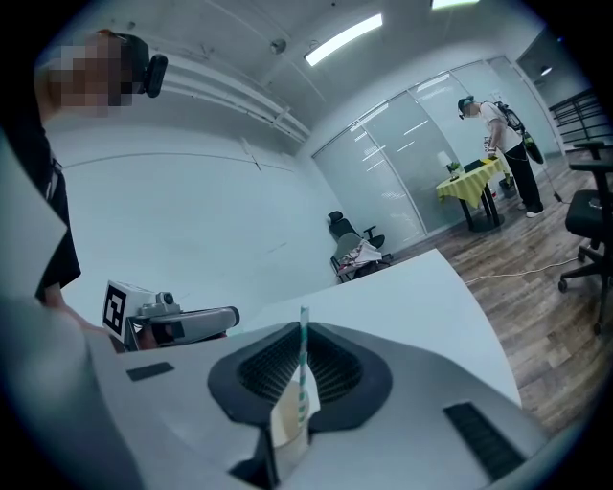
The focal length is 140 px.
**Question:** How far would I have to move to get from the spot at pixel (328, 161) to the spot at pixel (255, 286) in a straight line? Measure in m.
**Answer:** It's about 2.404 metres.

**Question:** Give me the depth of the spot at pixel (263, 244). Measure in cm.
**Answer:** Somewhere near 115.7 centimetres.

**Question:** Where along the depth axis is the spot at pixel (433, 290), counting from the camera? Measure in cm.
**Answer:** About 24.6 centimetres from the camera.

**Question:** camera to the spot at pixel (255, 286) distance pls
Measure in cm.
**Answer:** It's roughly 94.6 centimetres from the lens.

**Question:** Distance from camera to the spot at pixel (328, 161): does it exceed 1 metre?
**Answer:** Yes.

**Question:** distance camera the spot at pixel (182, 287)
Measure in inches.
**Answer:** Roughly 23.8 inches from the viewpoint.

